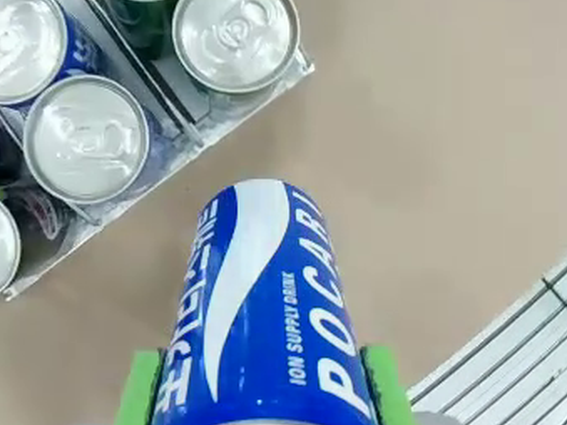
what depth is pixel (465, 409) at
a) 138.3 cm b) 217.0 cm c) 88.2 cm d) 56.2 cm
d)
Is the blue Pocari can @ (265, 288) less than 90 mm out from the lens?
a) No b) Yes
a)
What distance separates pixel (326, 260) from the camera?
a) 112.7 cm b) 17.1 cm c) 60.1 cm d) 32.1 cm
b)
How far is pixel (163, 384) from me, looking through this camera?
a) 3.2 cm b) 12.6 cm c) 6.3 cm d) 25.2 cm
b)
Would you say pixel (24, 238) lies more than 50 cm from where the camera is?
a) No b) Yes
a)
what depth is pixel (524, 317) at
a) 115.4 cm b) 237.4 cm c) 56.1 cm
c)
